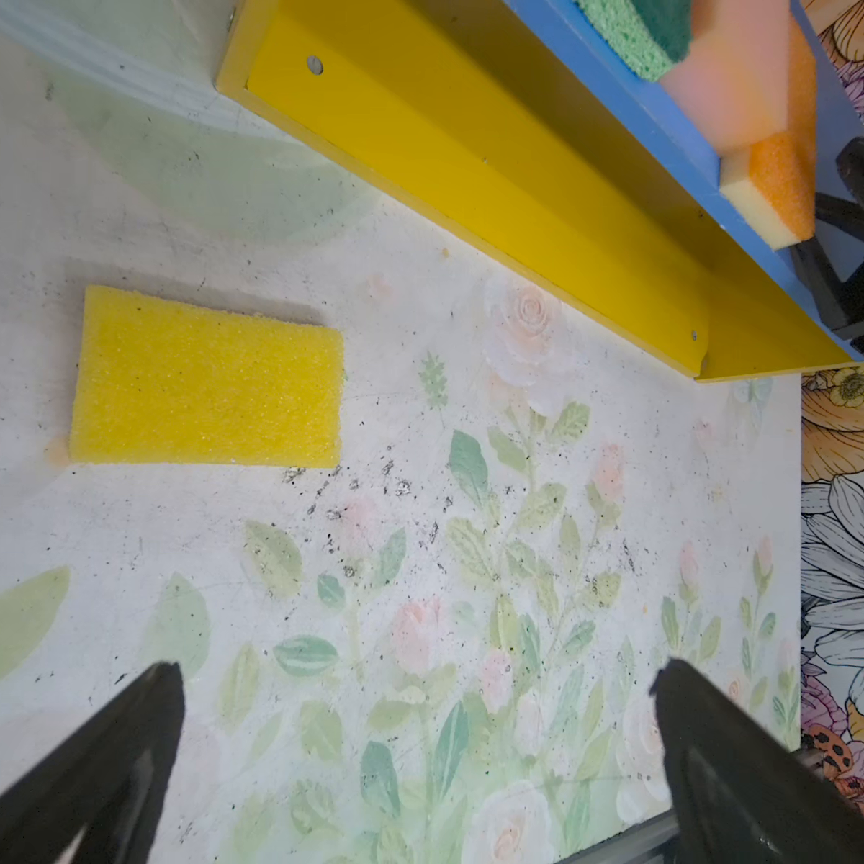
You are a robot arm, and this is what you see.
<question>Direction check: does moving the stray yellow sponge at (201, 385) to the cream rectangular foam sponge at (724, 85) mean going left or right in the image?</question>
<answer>Right.</answer>
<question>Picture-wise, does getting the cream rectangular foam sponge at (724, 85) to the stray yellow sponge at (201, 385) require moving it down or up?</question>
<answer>Down.</answer>
